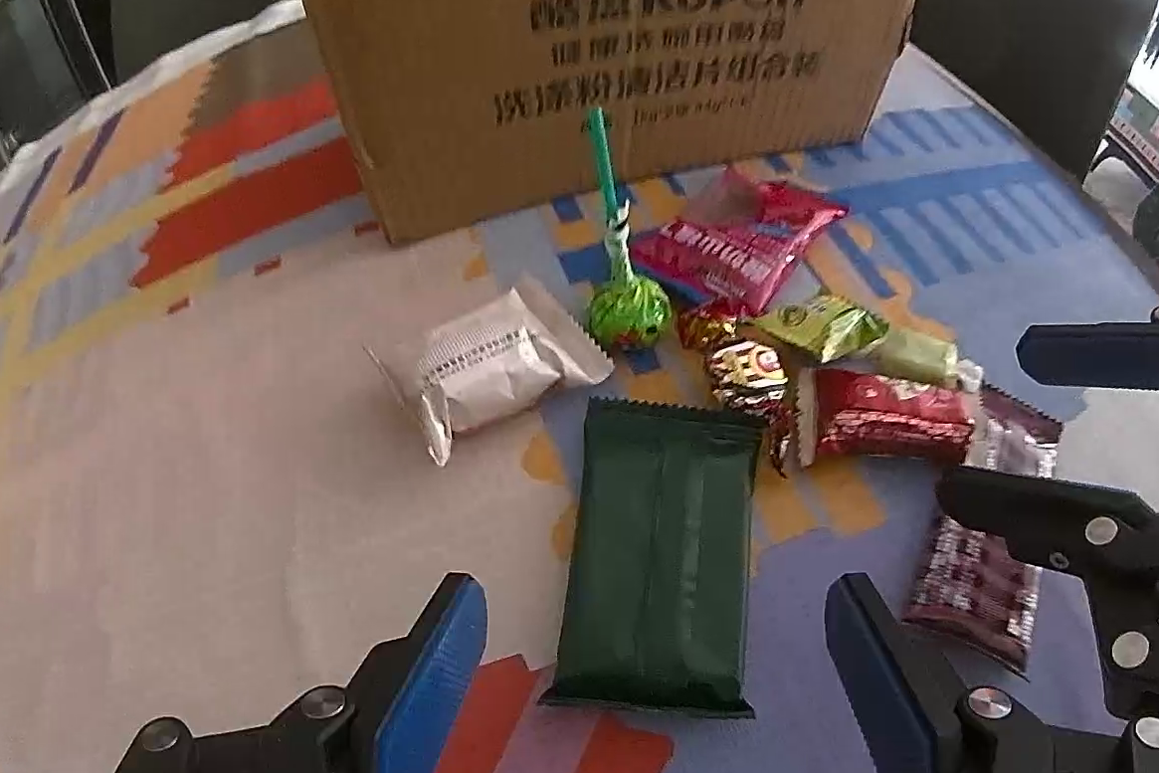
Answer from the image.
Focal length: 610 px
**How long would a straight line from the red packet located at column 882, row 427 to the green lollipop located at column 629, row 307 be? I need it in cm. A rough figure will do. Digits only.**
8

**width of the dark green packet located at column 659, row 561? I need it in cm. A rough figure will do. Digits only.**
5

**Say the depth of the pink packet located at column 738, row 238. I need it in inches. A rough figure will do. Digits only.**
8

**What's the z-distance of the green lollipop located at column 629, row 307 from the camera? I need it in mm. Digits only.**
185

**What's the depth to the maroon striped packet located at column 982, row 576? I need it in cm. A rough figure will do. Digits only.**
16

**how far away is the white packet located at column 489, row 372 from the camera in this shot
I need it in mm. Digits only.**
168

